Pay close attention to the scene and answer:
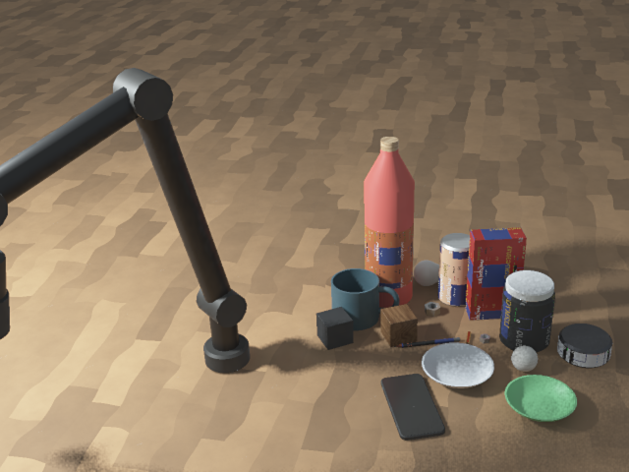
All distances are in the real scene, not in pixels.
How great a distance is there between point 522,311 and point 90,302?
793mm

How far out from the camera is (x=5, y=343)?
4.673 ft

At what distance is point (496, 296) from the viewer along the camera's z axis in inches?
55.31

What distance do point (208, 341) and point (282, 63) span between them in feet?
5.72

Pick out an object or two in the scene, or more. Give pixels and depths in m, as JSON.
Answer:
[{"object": "mug", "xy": [359, 302], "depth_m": 1.386}, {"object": "bottle", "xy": [390, 223], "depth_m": 1.392}, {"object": "can", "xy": [585, 345], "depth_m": 1.290}]

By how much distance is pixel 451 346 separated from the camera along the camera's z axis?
1.33 m

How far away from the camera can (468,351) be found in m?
1.32

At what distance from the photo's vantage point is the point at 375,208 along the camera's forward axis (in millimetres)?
1388

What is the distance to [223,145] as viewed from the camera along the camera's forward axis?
2.22m

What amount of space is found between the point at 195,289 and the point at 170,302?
0.193ft

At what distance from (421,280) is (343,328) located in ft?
0.75

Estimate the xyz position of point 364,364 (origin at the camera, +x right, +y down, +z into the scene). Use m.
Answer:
(0.082, 0.212, 1.329)

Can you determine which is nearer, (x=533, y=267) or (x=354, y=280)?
(x=354, y=280)

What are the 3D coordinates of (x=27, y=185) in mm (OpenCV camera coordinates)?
(-353, -62, 1001)

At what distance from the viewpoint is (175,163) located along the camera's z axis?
1128 mm

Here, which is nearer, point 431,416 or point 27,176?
point 27,176

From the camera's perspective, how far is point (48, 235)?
1.78 metres
